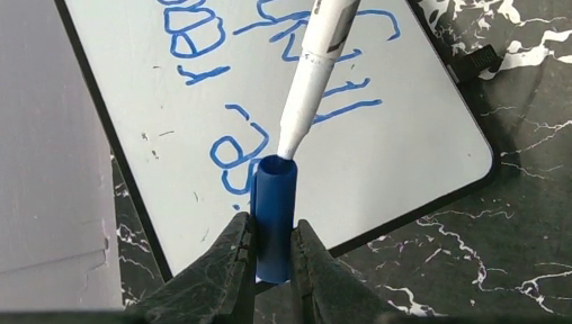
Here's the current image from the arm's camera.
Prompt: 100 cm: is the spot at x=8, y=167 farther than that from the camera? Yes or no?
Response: no

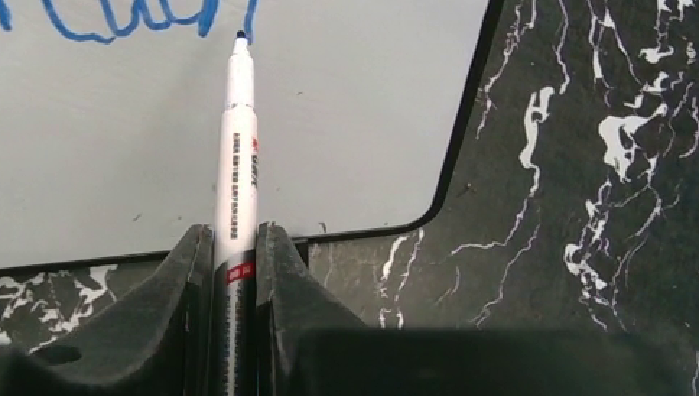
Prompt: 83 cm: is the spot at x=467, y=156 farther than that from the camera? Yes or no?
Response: no

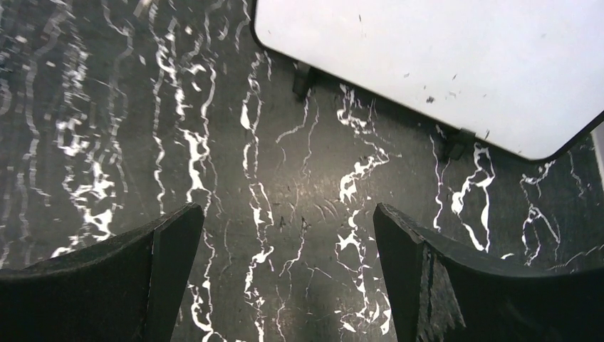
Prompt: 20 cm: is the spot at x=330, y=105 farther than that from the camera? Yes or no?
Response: yes

